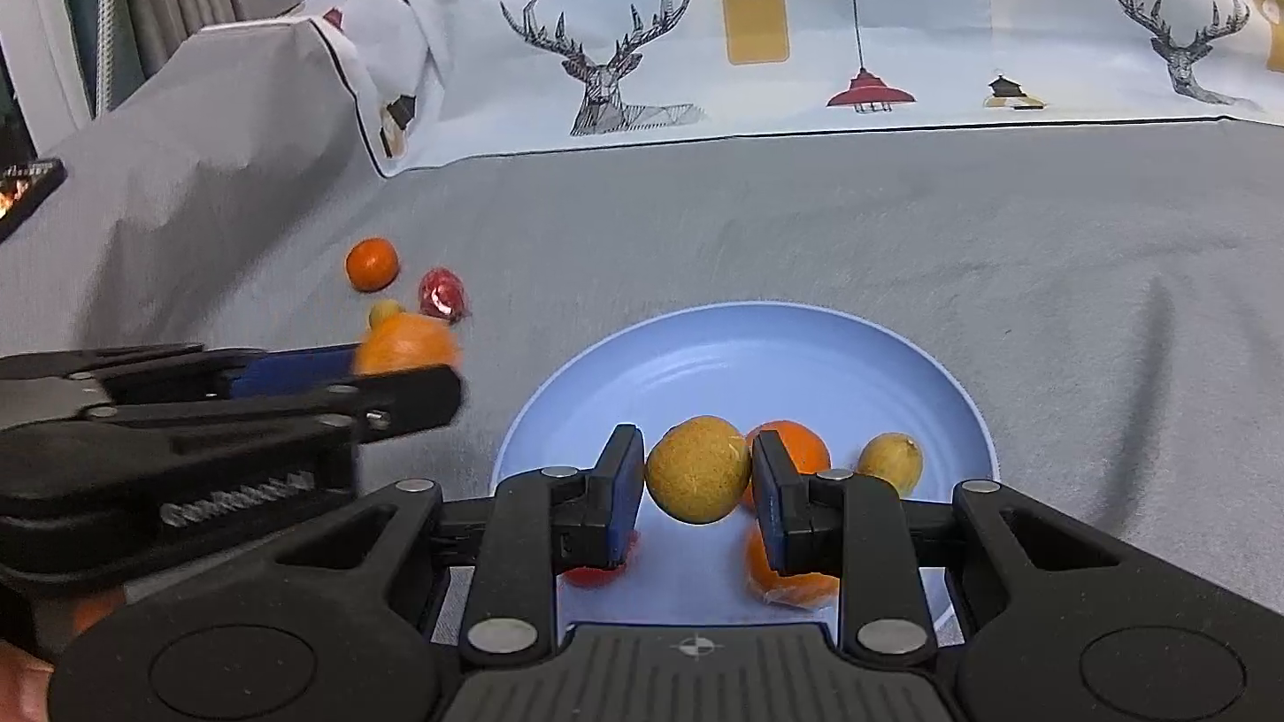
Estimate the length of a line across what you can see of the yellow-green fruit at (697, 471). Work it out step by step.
Actual size: about 2.3 cm
Endpoints: (665, 511), (735, 428)
Size in pixels = sqrt((735 - 665)^2 + (511 - 428)^2) = 109 px
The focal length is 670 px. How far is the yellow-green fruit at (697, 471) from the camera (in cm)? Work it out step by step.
Depth = focal length * actual size / size in pixels = 670 * 2.3 / 109 = 14.1 cm
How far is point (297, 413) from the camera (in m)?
0.126
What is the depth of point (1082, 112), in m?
0.524
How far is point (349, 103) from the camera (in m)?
0.520
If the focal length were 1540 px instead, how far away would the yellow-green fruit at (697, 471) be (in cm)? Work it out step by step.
Depth = focal length * actual size / size in pixels = 1540 * 2.3 / 109 = 32.5 cm
